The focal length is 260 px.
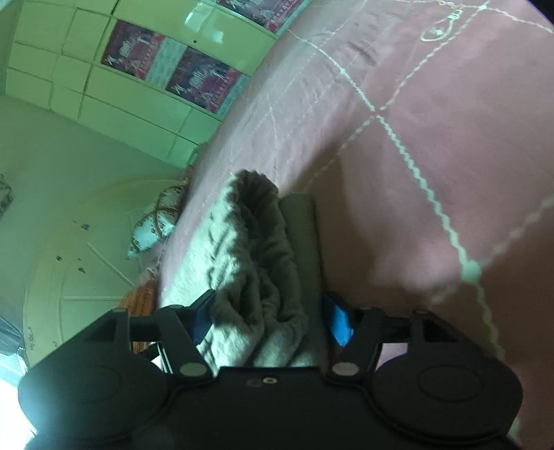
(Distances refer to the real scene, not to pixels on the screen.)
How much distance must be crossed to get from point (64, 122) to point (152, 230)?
1666 mm

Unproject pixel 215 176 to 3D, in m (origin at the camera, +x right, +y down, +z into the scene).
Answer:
(-0.137, -0.145, 0.594)

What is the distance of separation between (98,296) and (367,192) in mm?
1435

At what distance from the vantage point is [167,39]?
1.30 meters

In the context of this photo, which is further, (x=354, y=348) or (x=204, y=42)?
(x=204, y=42)

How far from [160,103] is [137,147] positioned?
489mm

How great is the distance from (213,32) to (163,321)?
75.32 inches

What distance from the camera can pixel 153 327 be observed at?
8.0 cm

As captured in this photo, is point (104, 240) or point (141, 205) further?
point (141, 205)

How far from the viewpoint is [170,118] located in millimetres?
1779

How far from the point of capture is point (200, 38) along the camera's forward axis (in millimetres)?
1340

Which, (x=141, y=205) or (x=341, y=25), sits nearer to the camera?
(x=341, y=25)

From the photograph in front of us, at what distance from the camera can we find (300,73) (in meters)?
0.33

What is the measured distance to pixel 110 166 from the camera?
165.7cm

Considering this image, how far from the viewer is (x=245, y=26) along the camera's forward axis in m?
1.30

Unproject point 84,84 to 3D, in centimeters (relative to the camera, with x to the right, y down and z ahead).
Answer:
(-153.6, -123.9, 140.4)

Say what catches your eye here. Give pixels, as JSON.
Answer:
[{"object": "pants", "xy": [256, 263]}]

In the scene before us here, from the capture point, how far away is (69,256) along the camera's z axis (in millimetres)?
1123
